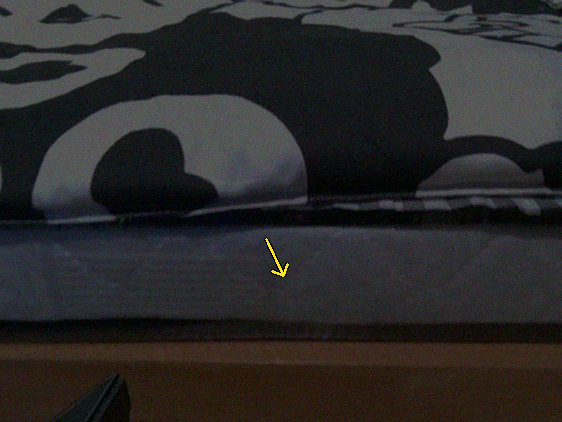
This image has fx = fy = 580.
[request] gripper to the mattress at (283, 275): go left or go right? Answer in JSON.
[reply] {"answer": "left"}
